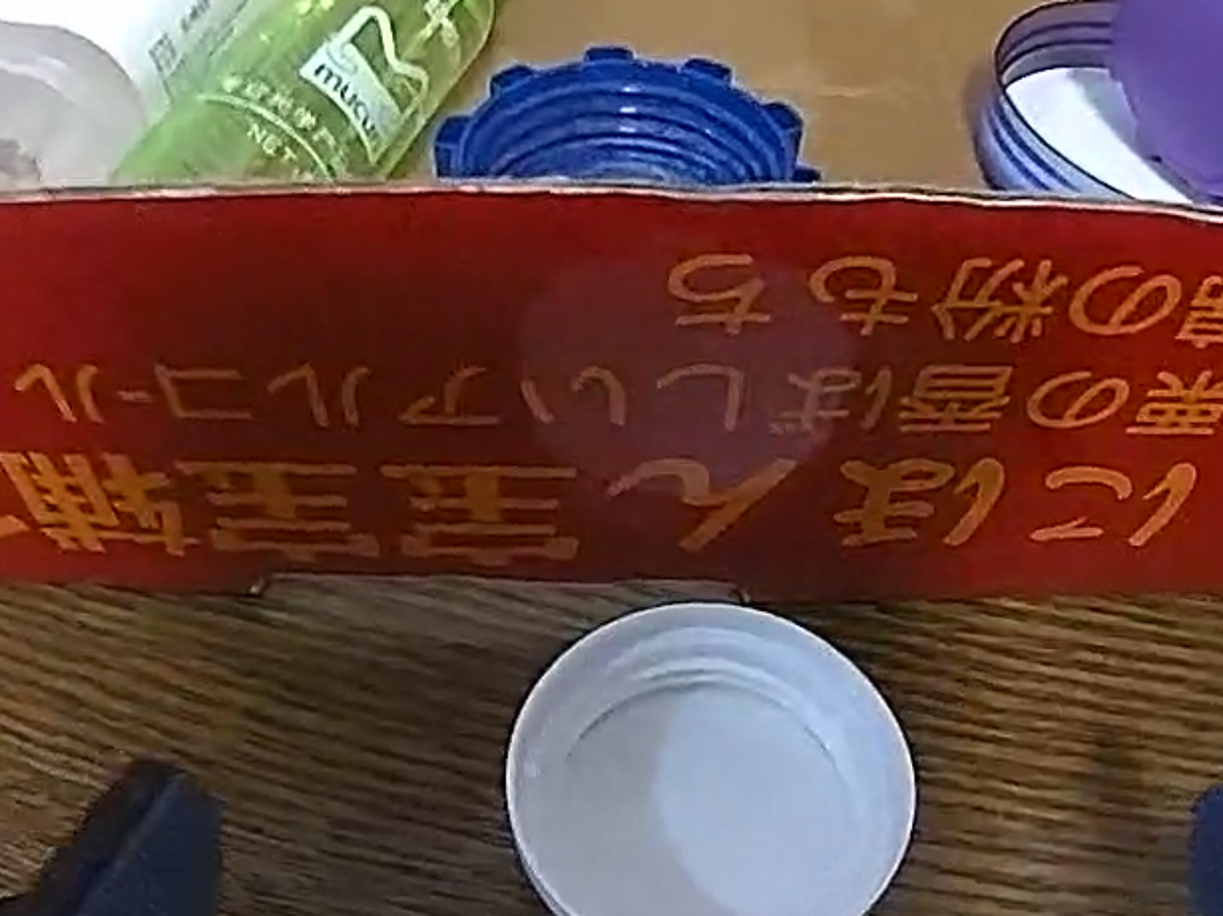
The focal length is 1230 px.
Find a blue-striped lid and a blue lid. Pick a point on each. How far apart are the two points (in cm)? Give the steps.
Blue-striped lid: at (1040, 126), depth ≈ 20.1 cm
Blue lid: at (622, 130), depth ≈ 17.2 cm
Offset in the image plane ≈ 7.0 cm
Depth offset = 20.1 - 17.2 = 2.9 cm
Straight-line distance = √(offset in the image plane² + depth offset²) = √(7.0² + 2.9²) = 7.6 cm
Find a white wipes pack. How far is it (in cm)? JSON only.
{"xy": [74, 16], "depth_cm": 15.1}
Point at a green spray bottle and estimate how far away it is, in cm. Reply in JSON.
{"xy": [333, 26], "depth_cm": 16.6}
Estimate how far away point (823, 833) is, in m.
0.12
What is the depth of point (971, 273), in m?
0.10
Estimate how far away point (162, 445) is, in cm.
11.5
